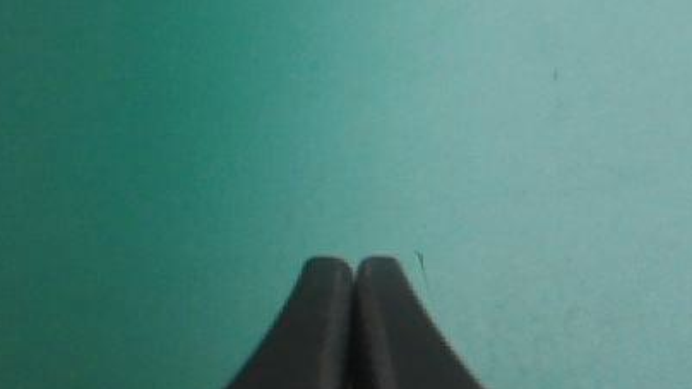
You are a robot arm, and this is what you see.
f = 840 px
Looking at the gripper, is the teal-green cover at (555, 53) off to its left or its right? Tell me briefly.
Right, that's it.

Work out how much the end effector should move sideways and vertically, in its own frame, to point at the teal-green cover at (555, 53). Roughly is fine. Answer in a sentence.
Go 0.08m right and 0.03m down.

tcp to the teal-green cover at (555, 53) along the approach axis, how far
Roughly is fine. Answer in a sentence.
I'd say 0.22m.

